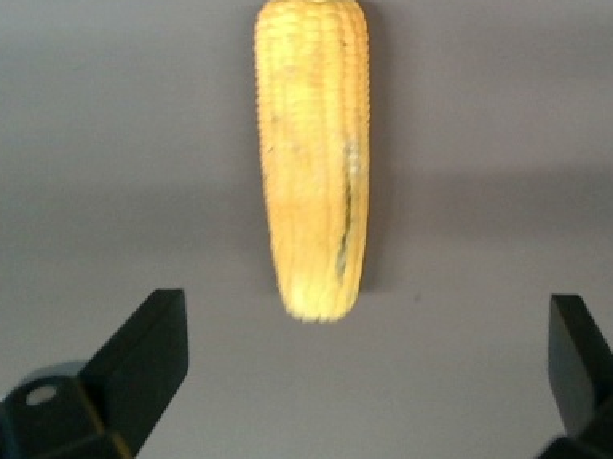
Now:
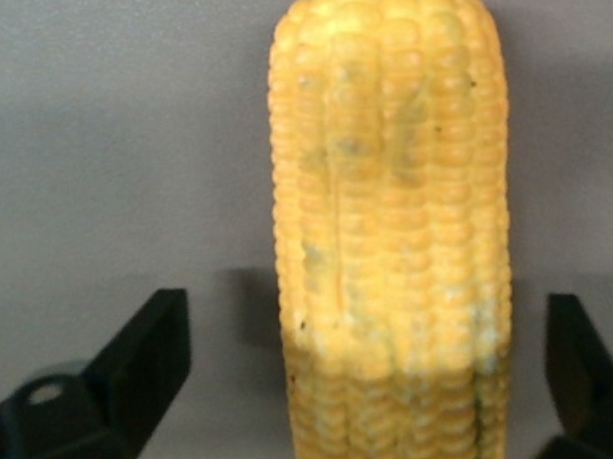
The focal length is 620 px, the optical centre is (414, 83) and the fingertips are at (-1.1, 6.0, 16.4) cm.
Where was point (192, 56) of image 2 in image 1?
[216, 21]
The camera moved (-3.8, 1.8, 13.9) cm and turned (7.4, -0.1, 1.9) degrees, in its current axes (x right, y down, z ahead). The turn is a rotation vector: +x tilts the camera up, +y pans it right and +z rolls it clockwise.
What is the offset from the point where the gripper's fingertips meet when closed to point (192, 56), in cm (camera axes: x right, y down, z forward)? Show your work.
Same point in image 1: (216, 21)
Lens distortion: small
Without the rotation = (216, 21) rotated by (-7.4, 0.1, -1.9) degrees = (217, 108)
Parallax in y = 108 - 56 = 52 px
Pixels from centre = 108 - 83 = 25 px
Depth = (focal length × move down - pixels from centre × move ahead) / parallax = (620 × 1.8 - 25 × 13.9) / 52 = (1116 - 347.5) / 52 = 768.5 / 52 = 14.8 cm
Right of the camera = (x - centre x) × depth / focal length = (192 - 414) × 14.8 / 620 = -5.3 cm
Down from the camera = (y - centre y) × depth / focal length = (56 - 83) × 14.8 / 620 = -0.6 cm
Offset = (right, down, depth) - fingertips = (-5.3, -0.6, 14.8) - (-1.1, 6.0, 16.4) = (-4.2, -6.6, -1.6) cm
Would closing now pinch that exact spot? no
